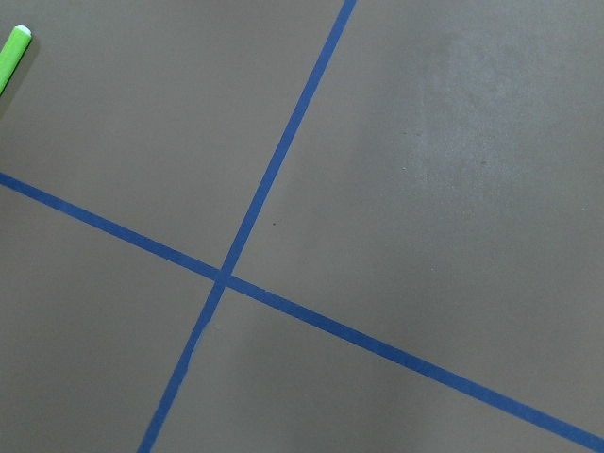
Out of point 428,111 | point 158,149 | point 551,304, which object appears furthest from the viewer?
point 158,149

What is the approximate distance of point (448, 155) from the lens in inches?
13.82

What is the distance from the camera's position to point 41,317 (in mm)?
375

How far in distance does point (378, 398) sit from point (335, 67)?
0.27 metres

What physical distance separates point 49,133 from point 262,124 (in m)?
0.20

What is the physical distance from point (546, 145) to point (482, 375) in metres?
0.18

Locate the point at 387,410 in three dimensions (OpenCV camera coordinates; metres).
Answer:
(0.063, 0.137, 0.323)

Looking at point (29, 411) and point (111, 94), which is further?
point (111, 94)

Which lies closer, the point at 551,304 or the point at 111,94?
the point at 551,304

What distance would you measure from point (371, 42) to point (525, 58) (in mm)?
127

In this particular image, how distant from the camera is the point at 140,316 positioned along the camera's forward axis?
0.36m

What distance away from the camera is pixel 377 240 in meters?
0.35

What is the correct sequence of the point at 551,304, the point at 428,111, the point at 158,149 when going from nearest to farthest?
the point at 551,304 < the point at 428,111 < the point at 158,149

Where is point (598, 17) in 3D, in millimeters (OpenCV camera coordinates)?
(244, -171, 355)

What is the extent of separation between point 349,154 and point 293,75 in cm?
8.8

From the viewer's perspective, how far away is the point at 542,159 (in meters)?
0.34

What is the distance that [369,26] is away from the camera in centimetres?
38.1

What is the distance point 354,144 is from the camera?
363 mm

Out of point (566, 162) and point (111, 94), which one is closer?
point (566, 162)

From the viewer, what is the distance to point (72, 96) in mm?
410

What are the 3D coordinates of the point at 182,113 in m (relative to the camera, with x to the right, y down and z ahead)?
(-0.107, -0.100, 0.390)

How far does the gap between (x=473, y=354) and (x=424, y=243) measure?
0.09 metres

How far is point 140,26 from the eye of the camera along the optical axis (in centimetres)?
41.4
